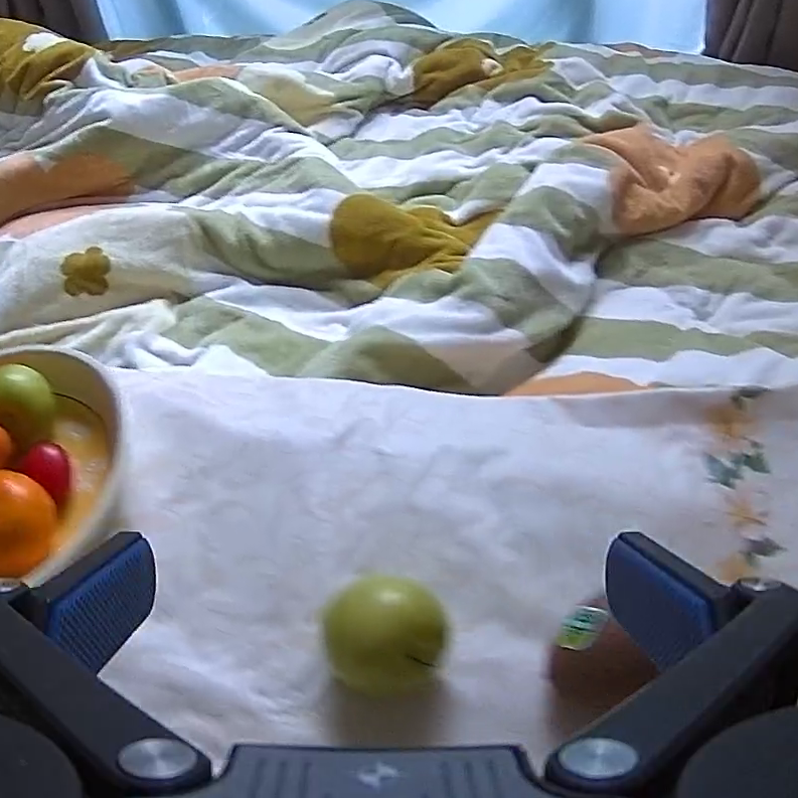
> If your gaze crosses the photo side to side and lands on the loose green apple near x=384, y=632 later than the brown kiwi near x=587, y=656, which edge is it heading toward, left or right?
left
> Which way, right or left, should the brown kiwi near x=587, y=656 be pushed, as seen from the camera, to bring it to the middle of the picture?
left
